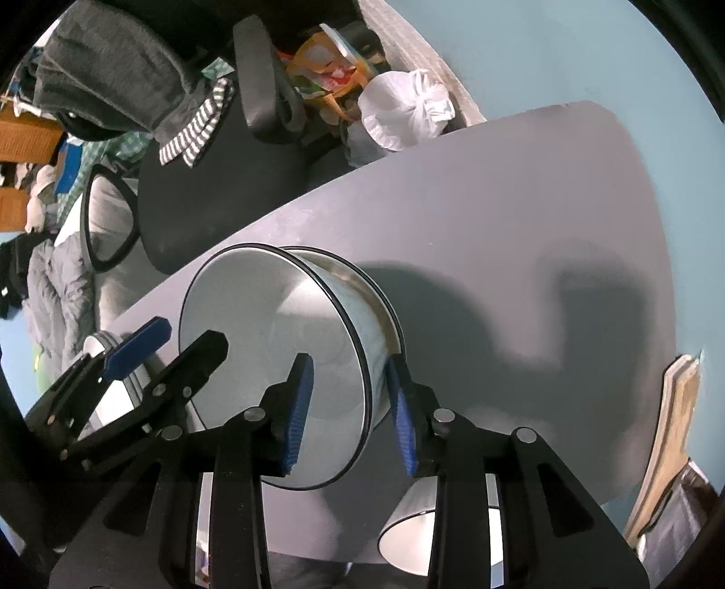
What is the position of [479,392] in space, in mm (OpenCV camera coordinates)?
(89, 68, 171)

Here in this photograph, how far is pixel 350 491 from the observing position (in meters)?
0.210

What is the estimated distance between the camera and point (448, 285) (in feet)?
0.557

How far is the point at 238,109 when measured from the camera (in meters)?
0.433

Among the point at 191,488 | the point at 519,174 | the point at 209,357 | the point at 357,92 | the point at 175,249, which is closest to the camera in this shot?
the point at 191,488

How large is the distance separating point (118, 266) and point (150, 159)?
1.582 ft

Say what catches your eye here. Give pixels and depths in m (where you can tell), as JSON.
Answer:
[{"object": "wooden board", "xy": [675, 421]}, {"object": "small white cup-like vessel", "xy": [408, 525], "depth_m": 0.130}]

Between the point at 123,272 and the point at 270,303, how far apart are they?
3.293 ft

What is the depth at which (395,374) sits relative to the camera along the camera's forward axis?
109 mm

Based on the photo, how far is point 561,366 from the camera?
152 millimetres

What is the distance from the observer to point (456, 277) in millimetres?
168

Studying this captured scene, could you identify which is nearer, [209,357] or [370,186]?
[209,357]

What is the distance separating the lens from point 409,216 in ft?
0.563

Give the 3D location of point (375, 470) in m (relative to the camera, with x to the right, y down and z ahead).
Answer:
(0.021, 0.147, 0.200)

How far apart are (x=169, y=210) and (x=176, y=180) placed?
6.8 cm

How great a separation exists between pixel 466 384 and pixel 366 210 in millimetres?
136

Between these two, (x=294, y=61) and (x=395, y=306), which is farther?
(x=294, y=61)

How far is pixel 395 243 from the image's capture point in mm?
176
